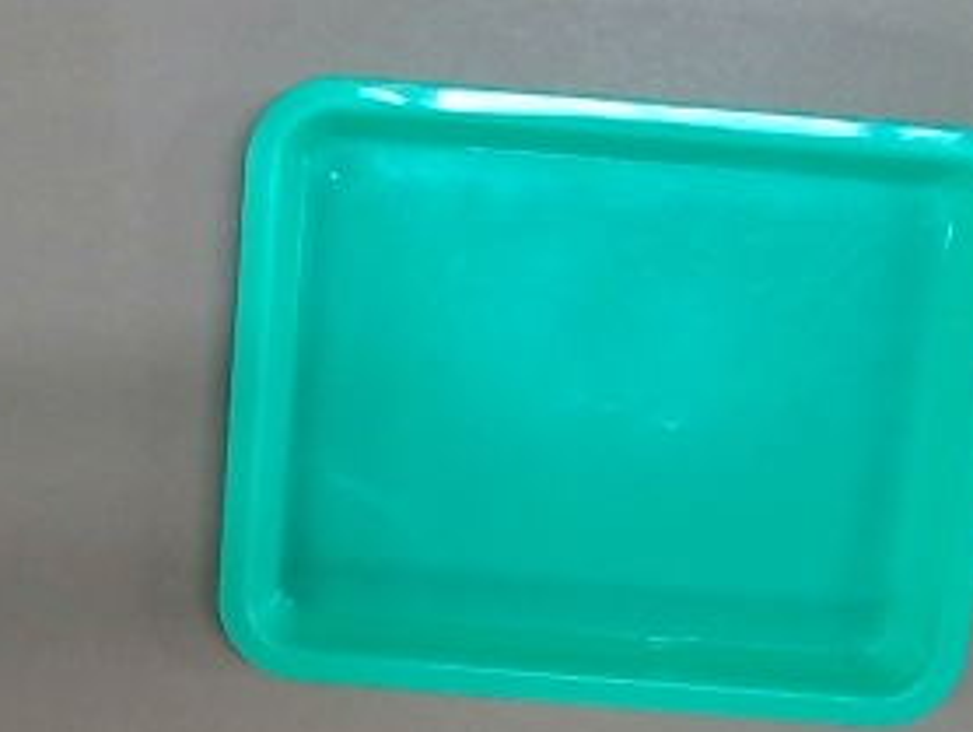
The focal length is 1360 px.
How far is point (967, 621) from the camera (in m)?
0.598
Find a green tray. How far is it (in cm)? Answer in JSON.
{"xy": [621, 390], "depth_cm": 60.9}
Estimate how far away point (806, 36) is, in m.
0.578
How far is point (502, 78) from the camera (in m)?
0.586
